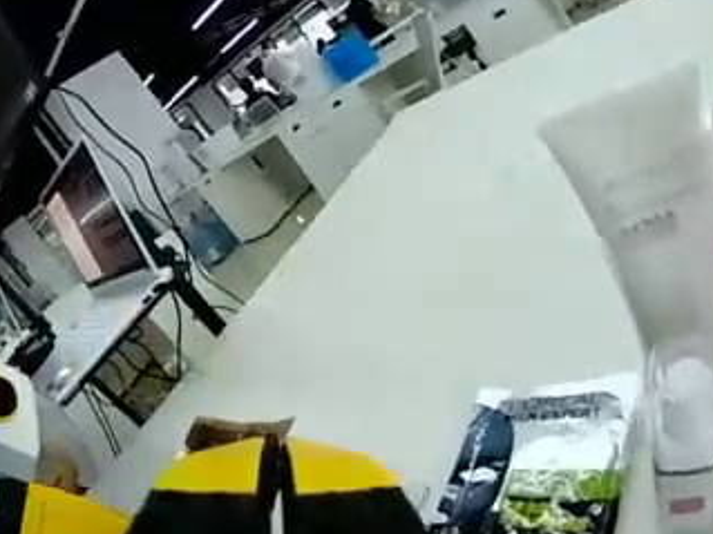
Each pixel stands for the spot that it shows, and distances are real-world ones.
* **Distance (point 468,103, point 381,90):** 1928 millimeters
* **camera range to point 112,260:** 709 millimeters
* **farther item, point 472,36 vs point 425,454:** Point 472,36
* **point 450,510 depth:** 255 millimeters
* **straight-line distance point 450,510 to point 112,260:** 668 millimeters
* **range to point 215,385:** 580 millimeters
